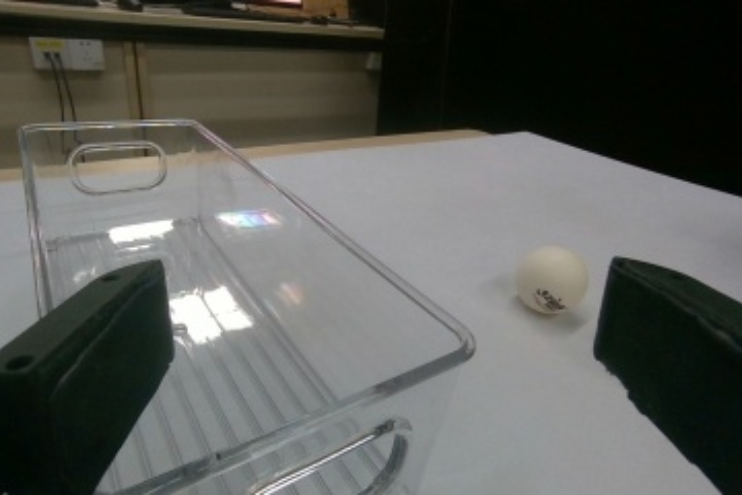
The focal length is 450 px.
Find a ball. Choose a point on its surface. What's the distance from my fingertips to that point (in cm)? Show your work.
Where the fingertips would meet: pixel (376, 277), depth: about 11.4 cm
Ball: pixel (551, 279), depth: about 24.7 cm
Forward = object depth - fingertip depth = 24.7 - 11.4 = 13.3 cm
Right of the fingertips: about 10.8 cm
Down from the fingertips: about 1.0 cm
Distance = sqrt(forward^2 + right^2 + down^2) = sqrt(13.3^2 + 10.8^2 + 1.0^2) = 17.2 cm
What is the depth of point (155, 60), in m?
1.394
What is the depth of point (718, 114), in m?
0.768
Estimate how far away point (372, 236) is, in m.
0.341
